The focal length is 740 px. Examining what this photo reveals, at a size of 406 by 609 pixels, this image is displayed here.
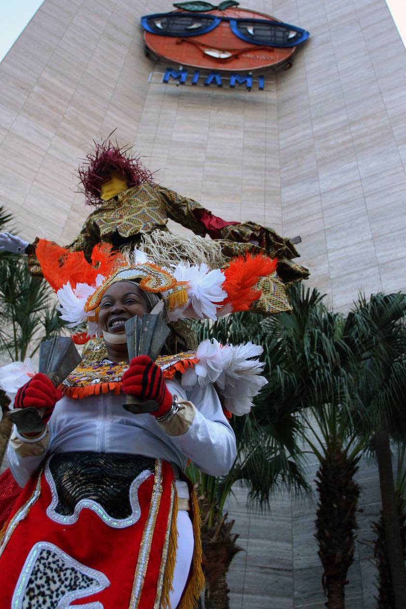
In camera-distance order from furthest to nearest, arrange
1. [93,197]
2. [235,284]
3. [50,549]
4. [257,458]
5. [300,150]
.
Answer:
[300,150]
[257,458]
[93,197]
[235,284]
[50,549]

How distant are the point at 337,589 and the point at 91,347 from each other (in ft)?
18.8

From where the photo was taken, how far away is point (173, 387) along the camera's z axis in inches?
118

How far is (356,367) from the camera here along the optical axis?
7532 mm

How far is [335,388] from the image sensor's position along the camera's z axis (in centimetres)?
745

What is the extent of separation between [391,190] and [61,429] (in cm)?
1235

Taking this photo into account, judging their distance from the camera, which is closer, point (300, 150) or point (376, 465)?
point (376, 465)

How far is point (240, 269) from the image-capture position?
11.9 ft

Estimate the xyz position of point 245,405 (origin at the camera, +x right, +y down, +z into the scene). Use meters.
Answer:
(0.19, 0.45, 3.30)

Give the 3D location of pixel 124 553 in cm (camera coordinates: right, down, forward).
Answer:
(-27, 85, 249)

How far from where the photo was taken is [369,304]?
8194 mm

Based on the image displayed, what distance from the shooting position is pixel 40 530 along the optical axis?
2504mm

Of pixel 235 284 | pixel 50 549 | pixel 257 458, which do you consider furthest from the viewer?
pixel 257 458

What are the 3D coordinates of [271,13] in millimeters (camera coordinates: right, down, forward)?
(1911, -8185, 20921)

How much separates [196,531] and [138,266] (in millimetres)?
1271

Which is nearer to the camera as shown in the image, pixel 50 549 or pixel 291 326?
pixel 50 549

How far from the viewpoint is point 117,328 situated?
317 cm

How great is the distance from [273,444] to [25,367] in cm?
566

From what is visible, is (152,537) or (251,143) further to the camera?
(251,143)

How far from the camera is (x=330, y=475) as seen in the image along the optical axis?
827 centimetres

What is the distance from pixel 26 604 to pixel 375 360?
19.3 feet

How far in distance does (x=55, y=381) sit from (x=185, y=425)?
568 mm

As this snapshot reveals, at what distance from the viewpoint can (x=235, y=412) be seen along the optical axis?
11.0ft
